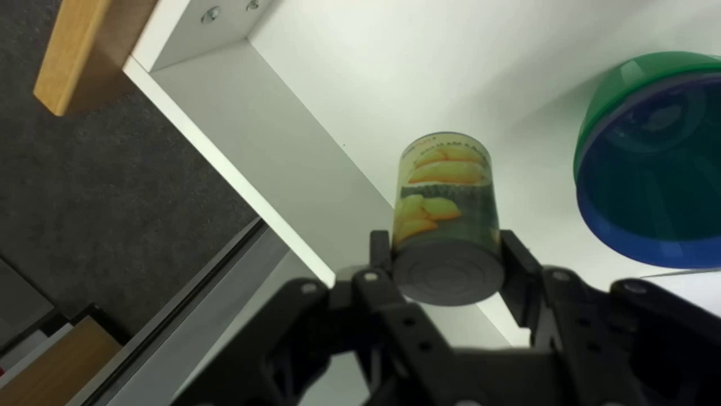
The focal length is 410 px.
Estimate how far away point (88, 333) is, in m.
2.12
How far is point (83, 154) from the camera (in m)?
1.61
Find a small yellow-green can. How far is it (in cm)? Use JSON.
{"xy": [446, 233], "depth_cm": 14.5}
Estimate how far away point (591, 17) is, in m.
0.22
